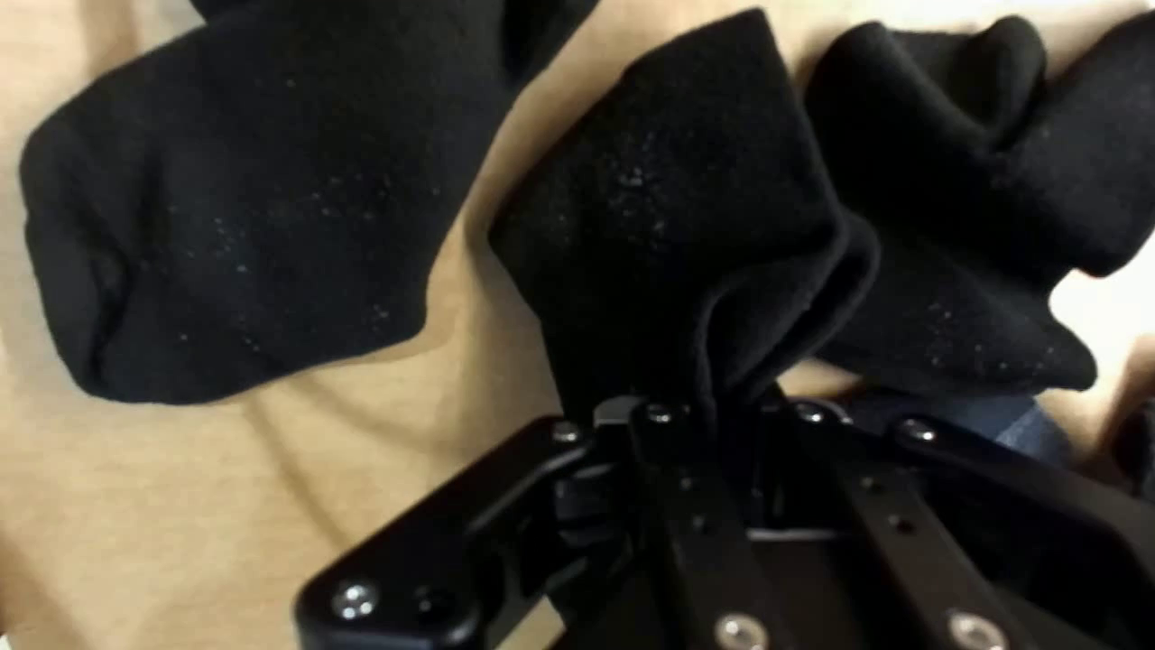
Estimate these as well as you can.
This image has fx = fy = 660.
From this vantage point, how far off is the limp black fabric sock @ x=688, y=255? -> In this image, the depth of the limp black fabric sock @ x=688, y=255 is roughly 137 mm.
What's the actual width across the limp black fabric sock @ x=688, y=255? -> In reality, the limp black fabric sock @ x=688, y=255 is 70 mm wide.
